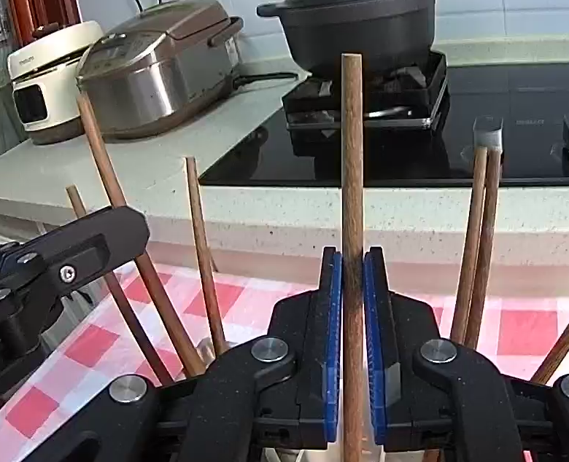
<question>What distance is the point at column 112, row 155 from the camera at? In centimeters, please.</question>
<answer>76.4 centimeters</answer>
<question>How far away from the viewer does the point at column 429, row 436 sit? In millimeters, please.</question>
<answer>72 millimeters</answer>
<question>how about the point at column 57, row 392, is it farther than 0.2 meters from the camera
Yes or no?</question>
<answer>Yes</answer>
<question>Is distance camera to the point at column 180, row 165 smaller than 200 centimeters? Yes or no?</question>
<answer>Yes</answer>
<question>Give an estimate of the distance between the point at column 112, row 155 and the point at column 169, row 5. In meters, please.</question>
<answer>0.321 meters</answer>
